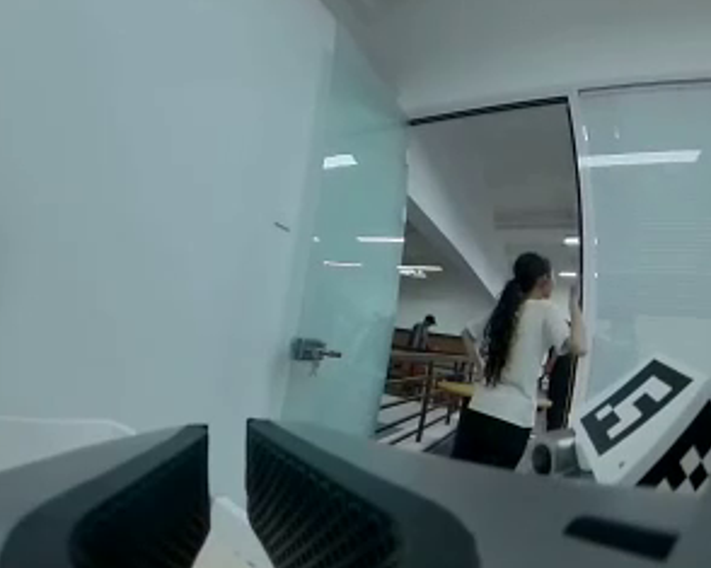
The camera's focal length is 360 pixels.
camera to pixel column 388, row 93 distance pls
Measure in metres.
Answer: 1.84
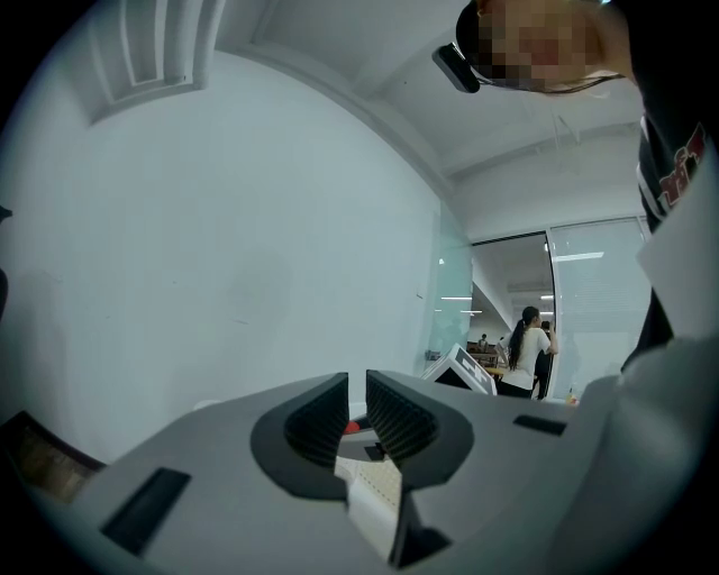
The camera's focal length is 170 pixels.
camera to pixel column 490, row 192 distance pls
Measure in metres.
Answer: 1.73
